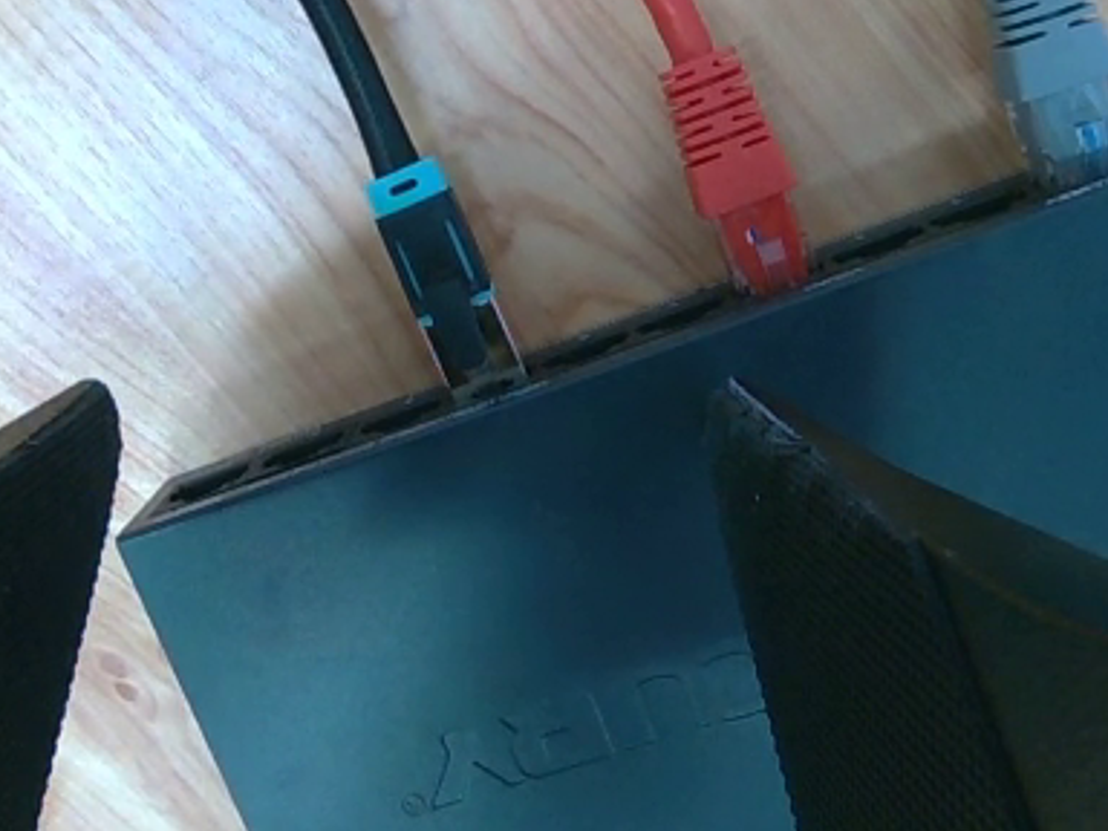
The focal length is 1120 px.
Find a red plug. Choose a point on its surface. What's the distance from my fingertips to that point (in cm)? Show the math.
Where the fingertips would meet: pixel (411, 407), depth: about 14.9 cm
Red plug: pixel (737, 165), depth: about 15.3 cm
Forward = object depth - fingertip depth = 15.3 - 14.9 = 0.4 cm
Right of the fingertips: about 4.4 cm
Down from the fingertips: about -3.2 cm
Total distance = sqrt(forward^2 + right^2 + down^2) = sqrt(0.4^2 + 4.4^2 + (-3.2)^2) = 5.5 cm
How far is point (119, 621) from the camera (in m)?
0.192
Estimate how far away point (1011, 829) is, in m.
0.074
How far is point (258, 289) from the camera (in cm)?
17.9
